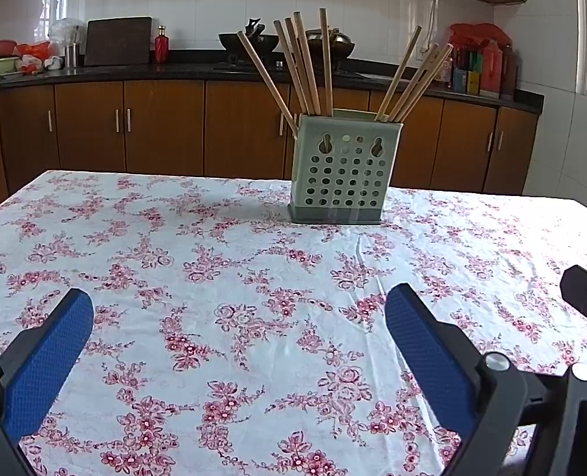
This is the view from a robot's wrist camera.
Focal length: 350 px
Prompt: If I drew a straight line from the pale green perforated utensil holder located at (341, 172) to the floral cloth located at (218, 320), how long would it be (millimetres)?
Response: 242 mm

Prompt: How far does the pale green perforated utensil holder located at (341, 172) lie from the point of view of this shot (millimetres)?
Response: 429 mm

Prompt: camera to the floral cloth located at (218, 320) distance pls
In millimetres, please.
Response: 278 mm

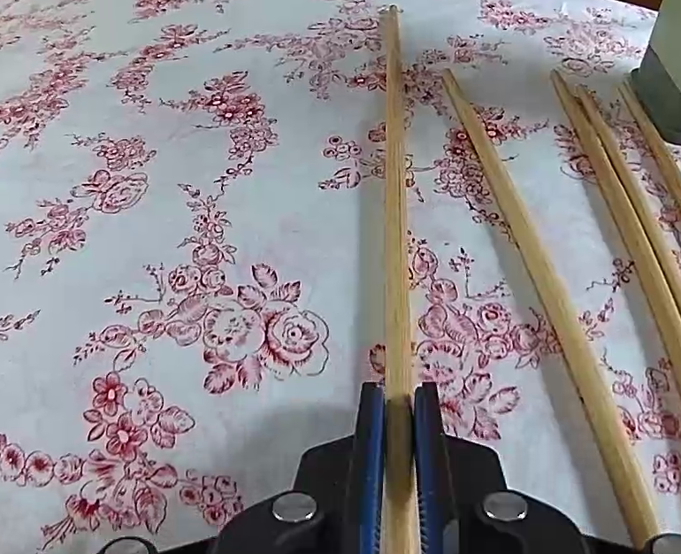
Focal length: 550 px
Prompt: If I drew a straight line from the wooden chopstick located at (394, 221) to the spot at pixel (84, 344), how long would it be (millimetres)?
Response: 96 mm

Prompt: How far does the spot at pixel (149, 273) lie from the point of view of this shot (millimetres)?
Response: 151 mm

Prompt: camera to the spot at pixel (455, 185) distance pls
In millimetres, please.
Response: 174 mm

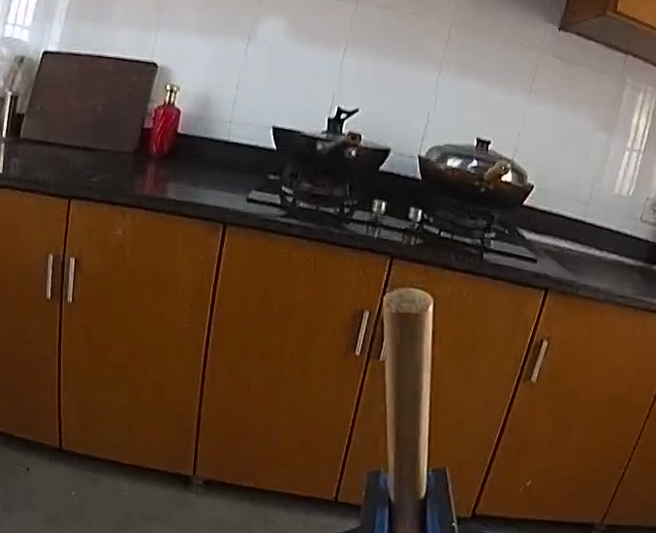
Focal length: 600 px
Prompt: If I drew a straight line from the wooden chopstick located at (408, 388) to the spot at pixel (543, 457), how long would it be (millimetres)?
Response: 1494 mm

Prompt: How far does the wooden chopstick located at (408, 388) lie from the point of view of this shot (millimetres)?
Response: 99 mm

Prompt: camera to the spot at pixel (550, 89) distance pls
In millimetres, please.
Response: 1732 mm

